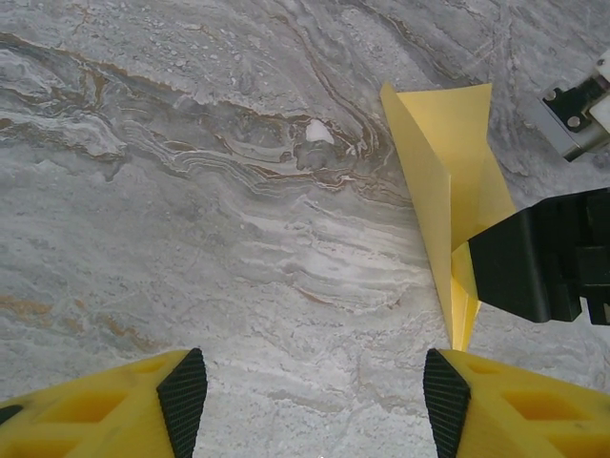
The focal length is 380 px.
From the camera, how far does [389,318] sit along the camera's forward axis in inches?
9.64

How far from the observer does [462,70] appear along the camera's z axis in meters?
0.356

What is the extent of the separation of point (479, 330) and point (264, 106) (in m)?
0.223

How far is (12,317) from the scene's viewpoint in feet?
0.524

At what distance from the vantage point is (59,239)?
0.573 ft

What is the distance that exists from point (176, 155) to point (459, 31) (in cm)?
31.7

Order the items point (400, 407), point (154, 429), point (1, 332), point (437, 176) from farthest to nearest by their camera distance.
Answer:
1. point (437, 176)
2. point (400, 407)
3. point (1, 332)
4. point (154, 429)

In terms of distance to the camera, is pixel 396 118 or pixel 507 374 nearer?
pixel 507 374

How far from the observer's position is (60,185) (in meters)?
0.181

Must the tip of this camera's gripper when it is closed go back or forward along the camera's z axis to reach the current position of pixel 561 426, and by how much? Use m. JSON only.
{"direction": "back", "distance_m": 0.036}

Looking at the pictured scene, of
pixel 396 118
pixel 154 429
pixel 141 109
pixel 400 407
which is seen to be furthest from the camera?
pixel 396 118

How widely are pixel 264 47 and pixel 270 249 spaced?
5.63 inches

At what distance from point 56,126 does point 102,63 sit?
46mm

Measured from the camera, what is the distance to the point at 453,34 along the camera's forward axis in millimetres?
364

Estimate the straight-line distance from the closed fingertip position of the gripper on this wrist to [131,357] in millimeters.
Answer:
121

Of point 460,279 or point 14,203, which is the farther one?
point 460,279

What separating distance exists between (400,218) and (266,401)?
15.2 cm

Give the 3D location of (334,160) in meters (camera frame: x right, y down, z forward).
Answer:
(0.017, -0.047, 0.258)

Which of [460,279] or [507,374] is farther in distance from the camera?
[460,279]

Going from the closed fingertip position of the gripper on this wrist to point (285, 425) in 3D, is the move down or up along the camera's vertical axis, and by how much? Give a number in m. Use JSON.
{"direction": "down", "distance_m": 0.069}

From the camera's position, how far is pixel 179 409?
0.251 ft

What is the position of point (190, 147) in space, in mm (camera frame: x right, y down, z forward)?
(-69, -47, 215)

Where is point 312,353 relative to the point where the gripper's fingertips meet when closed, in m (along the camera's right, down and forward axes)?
(0.000, 0.036, 0.122)

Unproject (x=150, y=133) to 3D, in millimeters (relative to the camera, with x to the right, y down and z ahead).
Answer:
(-89, -54, 207)

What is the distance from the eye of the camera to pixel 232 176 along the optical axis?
0.727ft

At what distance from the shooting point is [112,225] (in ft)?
0.611

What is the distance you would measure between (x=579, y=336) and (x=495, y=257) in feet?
0.644
